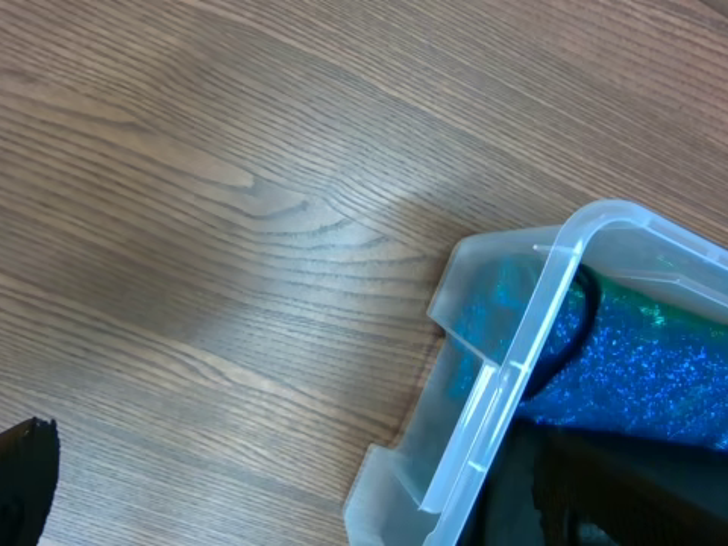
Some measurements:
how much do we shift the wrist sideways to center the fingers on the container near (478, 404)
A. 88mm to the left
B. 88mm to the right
B.
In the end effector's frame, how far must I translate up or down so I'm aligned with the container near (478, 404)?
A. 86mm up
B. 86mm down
B.
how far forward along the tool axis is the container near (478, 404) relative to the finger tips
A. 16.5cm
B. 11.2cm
B.
